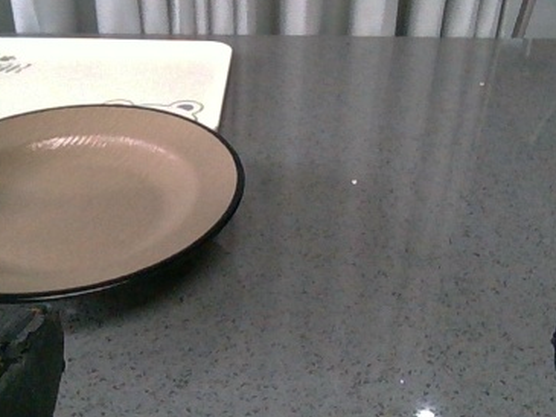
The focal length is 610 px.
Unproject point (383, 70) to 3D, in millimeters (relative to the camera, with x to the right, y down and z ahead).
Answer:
(117, -155, 681)

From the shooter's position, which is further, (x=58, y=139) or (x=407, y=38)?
(x=407, y=38)

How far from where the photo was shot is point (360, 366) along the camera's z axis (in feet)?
1.025

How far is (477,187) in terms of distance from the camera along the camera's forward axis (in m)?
0.471

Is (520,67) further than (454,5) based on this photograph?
No

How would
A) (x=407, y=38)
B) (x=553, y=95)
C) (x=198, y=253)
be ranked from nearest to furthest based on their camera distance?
1. (x=198, y=253)
2. (x=553, y=95)
3. (x=407, y=38)

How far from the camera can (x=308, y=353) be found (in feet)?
1.043

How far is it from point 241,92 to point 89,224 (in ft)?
0.921

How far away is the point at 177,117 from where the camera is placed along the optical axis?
44.2 cm

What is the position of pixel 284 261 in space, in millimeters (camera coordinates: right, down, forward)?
(3, 33, 384)

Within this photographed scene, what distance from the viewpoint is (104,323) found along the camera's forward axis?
331 millimetres

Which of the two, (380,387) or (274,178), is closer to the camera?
(380,387)

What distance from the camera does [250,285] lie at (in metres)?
0.364

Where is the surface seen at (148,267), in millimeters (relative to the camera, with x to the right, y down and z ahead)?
(-64, 29, 299)

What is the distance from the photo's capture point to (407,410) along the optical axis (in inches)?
11.44

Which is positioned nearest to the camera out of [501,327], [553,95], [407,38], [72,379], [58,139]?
[72,379]

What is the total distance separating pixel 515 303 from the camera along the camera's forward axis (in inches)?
14.13

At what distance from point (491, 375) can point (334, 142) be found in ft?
0.877

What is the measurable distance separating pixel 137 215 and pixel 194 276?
0.059 meters

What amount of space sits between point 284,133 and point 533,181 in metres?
0.209

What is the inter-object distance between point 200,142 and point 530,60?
473 millimetres

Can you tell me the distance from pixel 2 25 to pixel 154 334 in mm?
646

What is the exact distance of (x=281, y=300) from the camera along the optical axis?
1.158 ft
